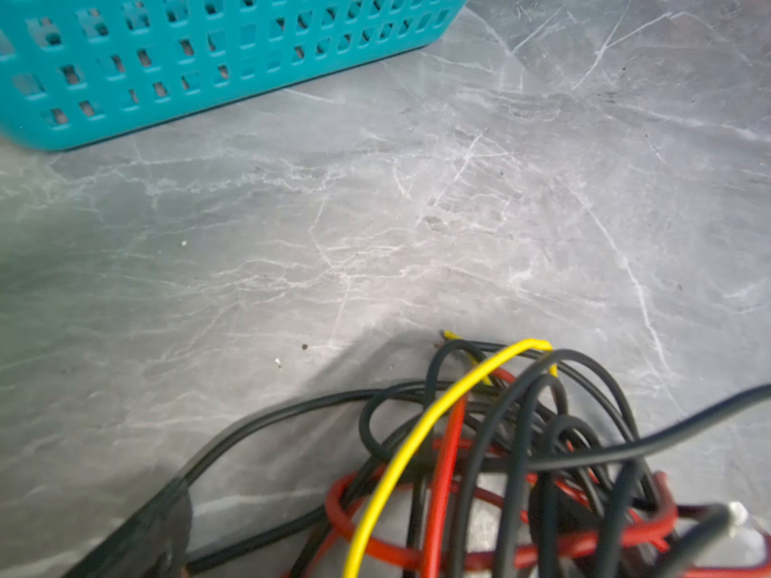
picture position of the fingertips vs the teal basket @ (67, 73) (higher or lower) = lower
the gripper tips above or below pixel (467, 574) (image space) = above
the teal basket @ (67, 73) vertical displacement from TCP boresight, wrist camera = 98 millimetres up
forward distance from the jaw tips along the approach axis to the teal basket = 53 millimetres
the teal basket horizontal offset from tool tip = 84 millimetres to the left
